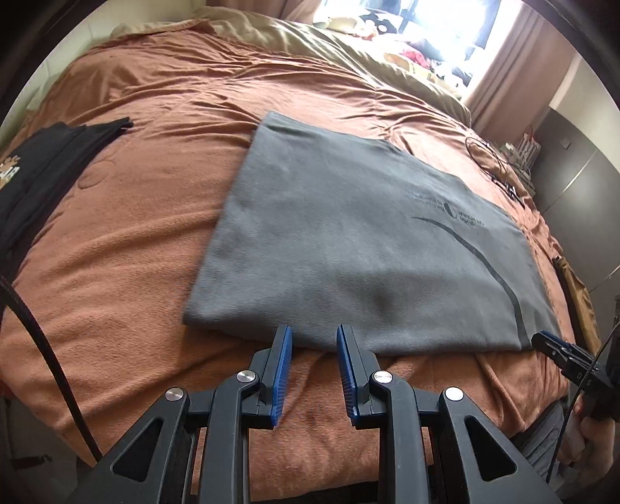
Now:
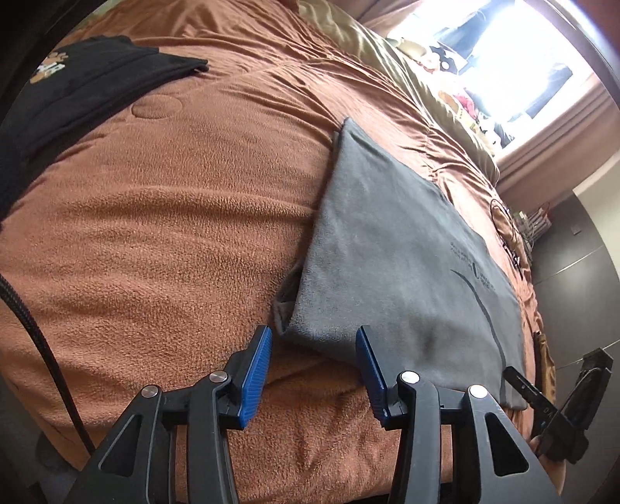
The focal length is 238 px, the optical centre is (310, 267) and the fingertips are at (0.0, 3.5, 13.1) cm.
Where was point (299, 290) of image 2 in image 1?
[196, 281]
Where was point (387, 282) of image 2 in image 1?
[307, 250]
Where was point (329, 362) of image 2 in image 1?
[244, 341]
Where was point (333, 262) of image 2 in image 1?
[237, 248]
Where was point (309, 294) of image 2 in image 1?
[202, 282]
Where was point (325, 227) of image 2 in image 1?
[225, 220]
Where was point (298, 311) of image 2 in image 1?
[190, 299]
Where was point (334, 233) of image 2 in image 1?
[236, 222]
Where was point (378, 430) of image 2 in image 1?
[331, 410]
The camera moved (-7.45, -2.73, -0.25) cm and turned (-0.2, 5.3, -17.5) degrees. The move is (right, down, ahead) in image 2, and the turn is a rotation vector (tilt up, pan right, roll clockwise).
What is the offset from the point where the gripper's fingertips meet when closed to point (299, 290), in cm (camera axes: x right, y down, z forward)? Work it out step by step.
Match in image 1: (196, 281)
Lens distortion: small
With the camera's turn undone = (196, 281) rotated by (0.2, -5.3, 17.5) degrees = (169, 241)
Disparity in x = 169 - 299 = -130 px
Pixels from centre = 169 - 310 = -141 px
Depth = (focal length × move right - pixels from centre × move ahead) / disparity = (238 × (-7.45) - (-141) × (-0.25)) / (-130) = (-1773.1 - 35.25) / (-130) = -1808.35 / (-130) = 13.9 cm
Right of the camera = (x - centre x) × depth / focal length = (299 - 310) × 13.9 / 238 = -0.6 cm
Down from the camera = (y - centre y) × depth / focal length = (290 - 267) × 13.9 / 238 = 1.3 cm
Offset = (right, down, depth) - fingertips = (-0.6, 1.3, 13.9) - (0.0, 3.5, 13.1) = (-0.6, -2.2, 0.8) cm
If I closed now, would that point be between the fingertips? no
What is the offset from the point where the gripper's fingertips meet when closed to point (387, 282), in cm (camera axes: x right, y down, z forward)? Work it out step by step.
Match in image 1: (307, 250)
Lens distortion: small
With the camera's turn undone = (307, 250) rotated by (0.2, -5.3, 17.5) degrees = (291, 246)
Disparity in x = 291 - 387 = -96 px
Pixels from centre = 291 - 310 = -19 px
Depth = (focal length × move right - pixels from centre × move ahead) / disparity = (238 × (-7.45) - (-19) × (-0.25)) / (-96) = (-1773.1 - 4.75) / (-96) = -1777.85 / (-96) = 18.5 cm
Right of the camera ≈ 6.2 cm
Down from the camera ≈ 1.2 cm
Offset = (right, down, depth) - fingertips = (6.2, 1.2, 18.5) - (0.0, 3.5, 13.1) = (6.2, -2.3, 5.4) cm
If I closed now, would that point be between the fingertips? no
